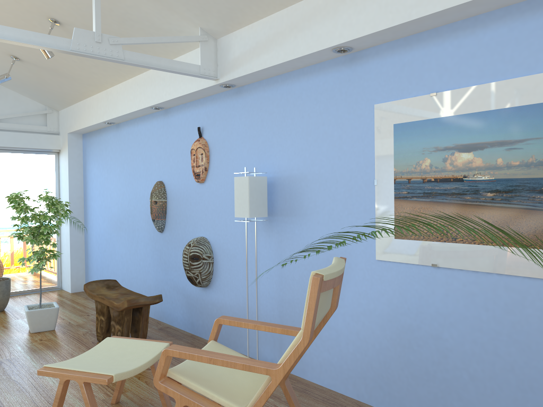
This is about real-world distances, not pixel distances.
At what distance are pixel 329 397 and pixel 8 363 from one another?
2574mm

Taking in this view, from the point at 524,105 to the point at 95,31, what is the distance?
258cm

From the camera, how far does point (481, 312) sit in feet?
7.80

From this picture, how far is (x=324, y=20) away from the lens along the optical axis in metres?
2.86

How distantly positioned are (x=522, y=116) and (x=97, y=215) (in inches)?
210

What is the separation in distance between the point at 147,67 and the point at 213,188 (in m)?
1.23

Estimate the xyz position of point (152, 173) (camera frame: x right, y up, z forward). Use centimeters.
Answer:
(-126, 32, 501)

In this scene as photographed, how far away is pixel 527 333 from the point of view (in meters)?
2.21

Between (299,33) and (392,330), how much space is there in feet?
6.36

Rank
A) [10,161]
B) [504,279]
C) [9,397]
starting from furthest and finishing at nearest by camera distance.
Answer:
1. [10,161]
2. [9,397]
3. [504,279]

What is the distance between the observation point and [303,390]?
10.3 ft

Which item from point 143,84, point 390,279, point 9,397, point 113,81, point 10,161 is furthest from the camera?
point 10,161

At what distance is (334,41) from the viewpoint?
281 centimetres

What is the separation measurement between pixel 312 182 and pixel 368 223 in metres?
0.55

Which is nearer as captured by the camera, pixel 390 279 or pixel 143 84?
pixel 390 279

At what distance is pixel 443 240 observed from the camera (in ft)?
8.26

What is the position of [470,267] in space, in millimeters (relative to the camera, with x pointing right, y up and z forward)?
(1017, -330, 2408)

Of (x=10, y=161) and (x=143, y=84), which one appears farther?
(x=10, y=161)

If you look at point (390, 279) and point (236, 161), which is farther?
point (236, 161)

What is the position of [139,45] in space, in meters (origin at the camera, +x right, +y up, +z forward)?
(-1.17, 1.40, 4.17)

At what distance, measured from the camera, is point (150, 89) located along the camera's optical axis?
15.1 ft

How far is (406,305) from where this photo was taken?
8.86 ft

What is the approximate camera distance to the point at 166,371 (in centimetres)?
224
